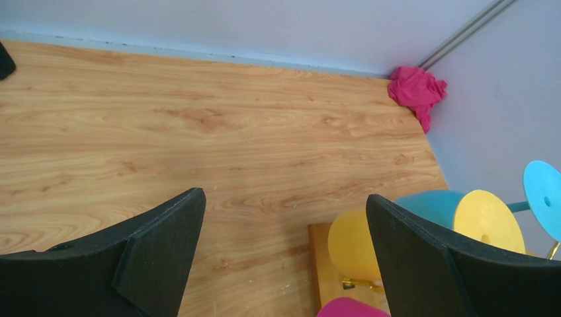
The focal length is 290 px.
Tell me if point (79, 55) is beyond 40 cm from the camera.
Yes.
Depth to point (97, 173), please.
I'd estimate 44.5 cm.
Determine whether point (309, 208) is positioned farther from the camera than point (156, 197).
Yes.
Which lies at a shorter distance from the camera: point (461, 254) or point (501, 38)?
Pretty sure it's point (461, 254).
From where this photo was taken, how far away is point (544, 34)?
The depth is 67.1 cm.
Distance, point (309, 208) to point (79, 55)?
Around 51.6 cm, point to point.
